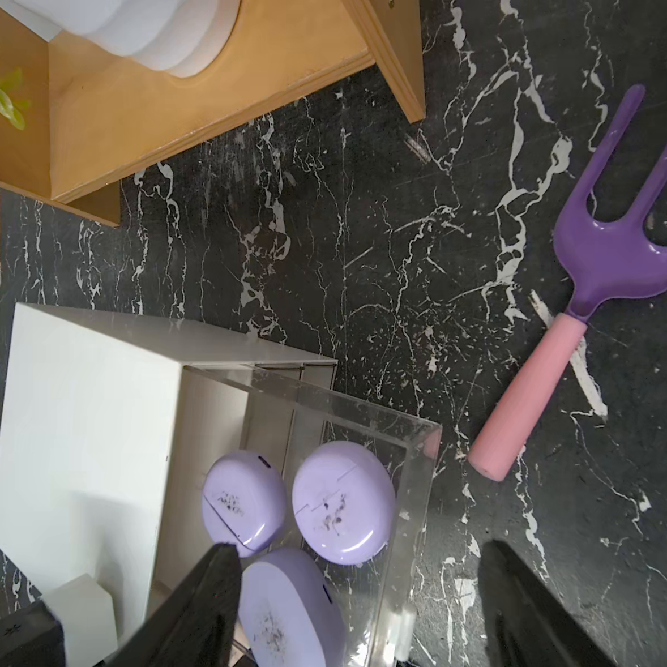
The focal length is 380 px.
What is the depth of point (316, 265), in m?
0.319
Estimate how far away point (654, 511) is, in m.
0.213
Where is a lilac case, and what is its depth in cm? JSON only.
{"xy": [242, 487], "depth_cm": 19.0}
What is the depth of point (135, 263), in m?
0.430
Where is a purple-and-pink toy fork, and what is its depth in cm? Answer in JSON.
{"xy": [616, 265], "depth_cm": 21.4}
